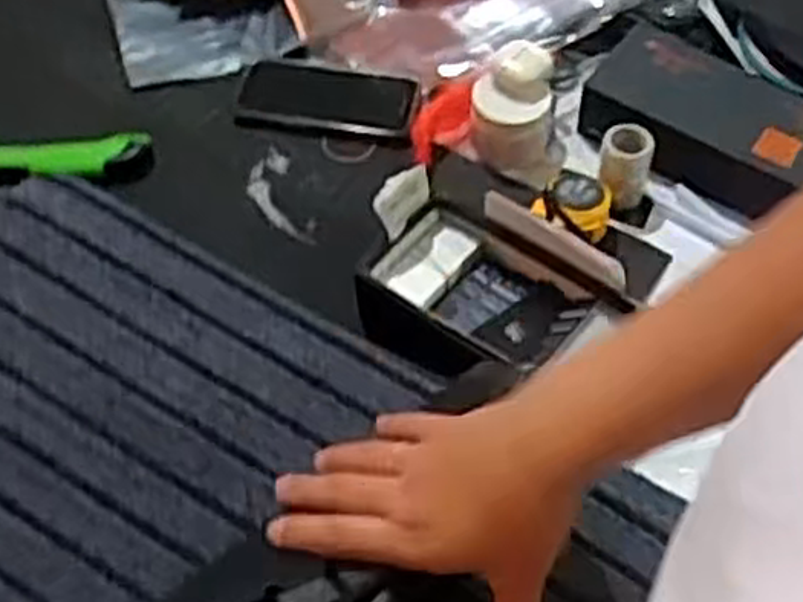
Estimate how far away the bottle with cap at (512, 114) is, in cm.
98.5
